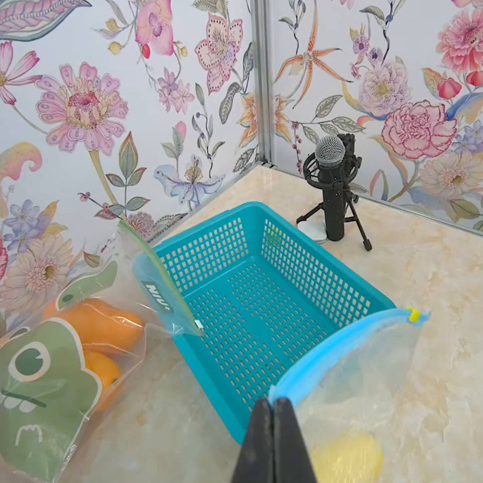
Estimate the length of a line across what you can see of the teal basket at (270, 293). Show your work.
True span: about 26.3 cm
Edges: (184, 357), (314, 242)
Span in pixels = sqrt((314 - 184)^2 + (357 - 242)^2) = 174 px
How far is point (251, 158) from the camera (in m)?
1.01
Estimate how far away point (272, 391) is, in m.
0.10
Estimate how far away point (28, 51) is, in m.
0.47
